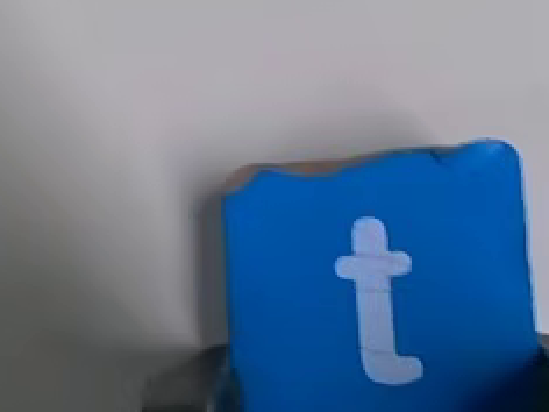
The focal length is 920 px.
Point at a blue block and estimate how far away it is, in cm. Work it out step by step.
Location: (380, 278)
Endpoints: (228, 318), (529, 288)
Size in pixels = √((529 - 228)² + (318 - 288)²) = 302 px
Real size ≈ 3.1 cm
Distance from the camera = focal length × real size / size in pixels = 920 × 3.1 / 302 = 9.4 cm
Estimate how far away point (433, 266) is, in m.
0.094
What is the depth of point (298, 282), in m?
0.098
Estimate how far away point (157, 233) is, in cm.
11.0
